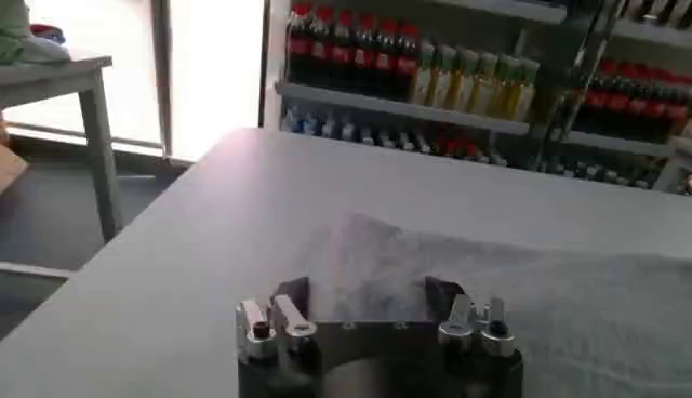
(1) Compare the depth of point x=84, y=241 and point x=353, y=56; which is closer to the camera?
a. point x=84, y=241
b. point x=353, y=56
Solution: b
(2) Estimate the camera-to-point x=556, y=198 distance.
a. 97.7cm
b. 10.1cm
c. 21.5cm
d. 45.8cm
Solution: d
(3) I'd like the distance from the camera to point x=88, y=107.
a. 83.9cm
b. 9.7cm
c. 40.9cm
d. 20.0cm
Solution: a
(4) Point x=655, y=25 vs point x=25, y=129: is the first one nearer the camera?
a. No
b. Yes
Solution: b
